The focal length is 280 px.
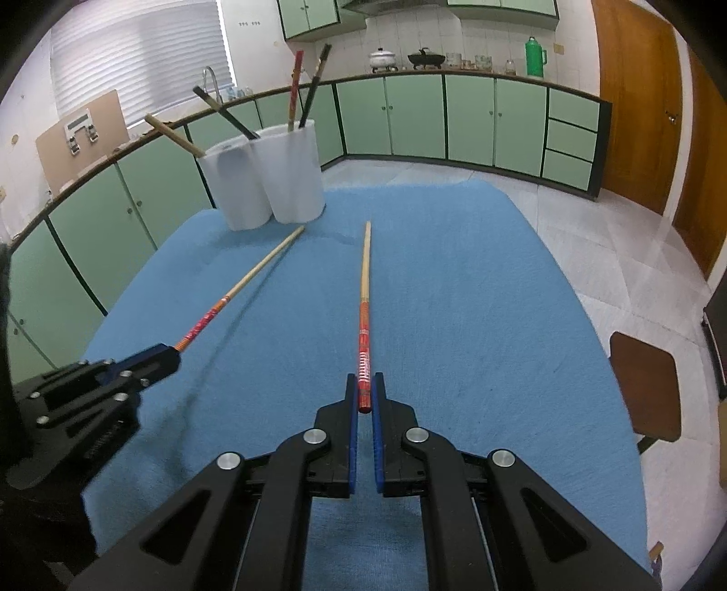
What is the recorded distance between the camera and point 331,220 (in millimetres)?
321

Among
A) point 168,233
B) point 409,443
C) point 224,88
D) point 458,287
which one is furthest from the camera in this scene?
point 224,88

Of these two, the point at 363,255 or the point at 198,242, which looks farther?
the point at 198,242

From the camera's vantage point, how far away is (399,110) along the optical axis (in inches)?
67.49

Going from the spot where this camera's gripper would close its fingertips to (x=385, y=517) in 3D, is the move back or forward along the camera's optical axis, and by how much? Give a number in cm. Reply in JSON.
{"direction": "back", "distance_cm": 2.1}

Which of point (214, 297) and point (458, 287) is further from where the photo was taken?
point (214, 297)

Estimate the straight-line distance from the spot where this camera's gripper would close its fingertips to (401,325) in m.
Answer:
0.07

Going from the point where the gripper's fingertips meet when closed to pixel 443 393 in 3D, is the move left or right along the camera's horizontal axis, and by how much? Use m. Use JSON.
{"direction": "right", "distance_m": 0.045}

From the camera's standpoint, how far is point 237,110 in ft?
3.92

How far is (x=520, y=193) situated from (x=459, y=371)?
1.76m

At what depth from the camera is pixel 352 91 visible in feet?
5.71

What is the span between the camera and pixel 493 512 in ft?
0.17

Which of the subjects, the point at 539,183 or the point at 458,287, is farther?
the point at 539,183

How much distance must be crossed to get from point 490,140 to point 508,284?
1.92m

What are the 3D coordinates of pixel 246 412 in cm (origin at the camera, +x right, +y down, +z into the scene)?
(-7.5, 6.5, 15.8)

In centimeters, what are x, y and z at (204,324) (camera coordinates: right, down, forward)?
(-12.0, 1.1, 18.6)

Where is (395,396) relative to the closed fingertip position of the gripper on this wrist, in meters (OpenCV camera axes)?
(0.018, 0.014, 0.028)

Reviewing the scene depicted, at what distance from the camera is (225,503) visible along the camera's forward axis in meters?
0.05

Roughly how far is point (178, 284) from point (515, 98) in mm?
2028

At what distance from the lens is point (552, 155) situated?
4.446ft

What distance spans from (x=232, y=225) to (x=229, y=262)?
82mm

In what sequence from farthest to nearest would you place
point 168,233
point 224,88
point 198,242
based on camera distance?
point 224,88 > point 168,233 > point 198,242

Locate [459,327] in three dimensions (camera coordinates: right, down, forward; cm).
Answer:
(6.6, 1.2, 18.6)

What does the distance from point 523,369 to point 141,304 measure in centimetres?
39.4

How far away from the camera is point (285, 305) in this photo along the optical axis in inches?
8.80

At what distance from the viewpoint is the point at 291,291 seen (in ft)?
0.77

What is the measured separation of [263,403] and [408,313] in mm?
118
